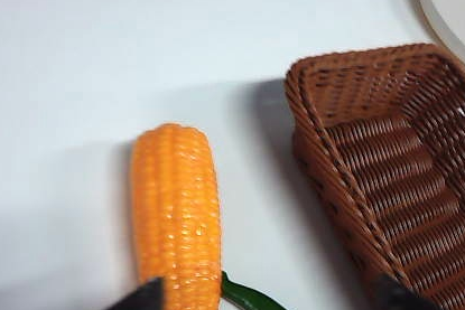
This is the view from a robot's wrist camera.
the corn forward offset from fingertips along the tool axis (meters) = 0.11
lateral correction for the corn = left
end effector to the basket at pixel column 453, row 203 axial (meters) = 0.27
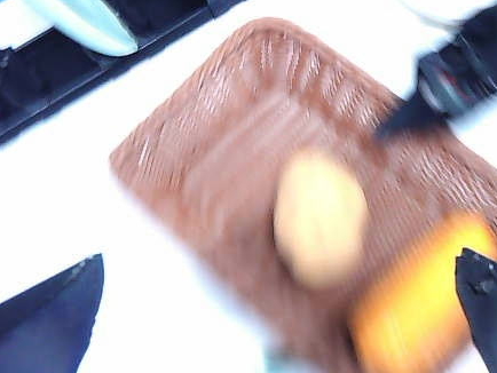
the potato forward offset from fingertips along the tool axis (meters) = 0.26
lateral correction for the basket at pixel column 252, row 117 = left
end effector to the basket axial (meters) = 0.41
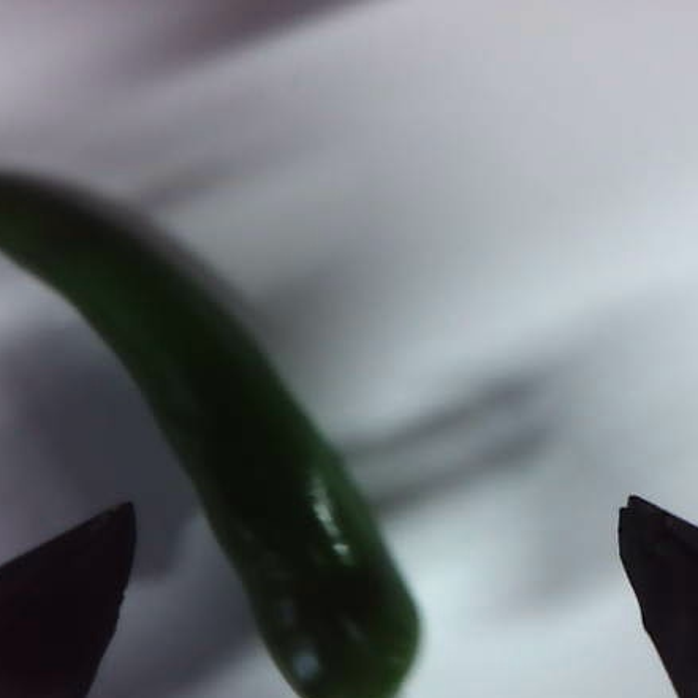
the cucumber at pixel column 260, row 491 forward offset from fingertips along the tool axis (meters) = 0.02
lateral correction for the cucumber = left
